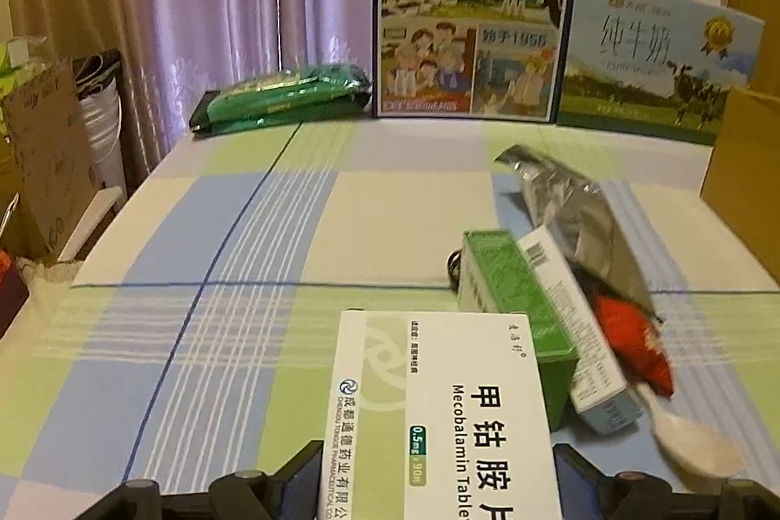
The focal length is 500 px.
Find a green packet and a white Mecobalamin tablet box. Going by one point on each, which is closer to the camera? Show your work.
Green packet: pixel (324, 90), depth ≈ 52.6 cm
White Mecobalamin tablet box: pixel (440, 484), depth ≈ 13.5 cm
Comparison: 13.5 < 52.6
Answer: white Mecobalamin tablet box
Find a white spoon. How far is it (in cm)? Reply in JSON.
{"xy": [697, 447], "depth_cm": 23.5}
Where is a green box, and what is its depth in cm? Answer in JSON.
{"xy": [499, 281], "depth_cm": 26.2}
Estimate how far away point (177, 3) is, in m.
1.108
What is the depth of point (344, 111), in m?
0.557
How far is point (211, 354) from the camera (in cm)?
28.4
